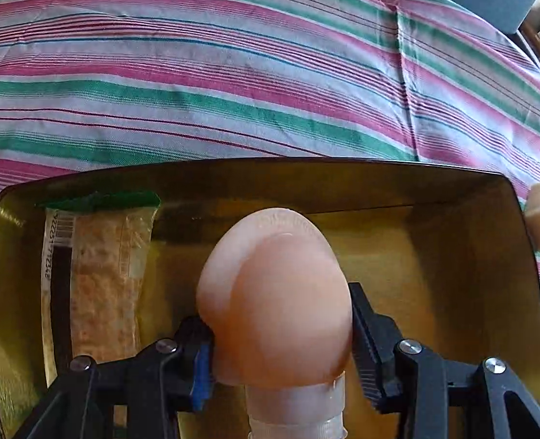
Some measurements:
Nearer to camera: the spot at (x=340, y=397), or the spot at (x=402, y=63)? spot at (x=340, y=397)
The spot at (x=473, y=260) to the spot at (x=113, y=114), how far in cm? 25.6
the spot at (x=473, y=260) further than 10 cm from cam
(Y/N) Y
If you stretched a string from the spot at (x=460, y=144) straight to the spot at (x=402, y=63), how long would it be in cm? 9.2
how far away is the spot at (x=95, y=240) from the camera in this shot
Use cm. 10.3
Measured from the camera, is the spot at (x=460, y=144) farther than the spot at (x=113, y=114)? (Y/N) Y
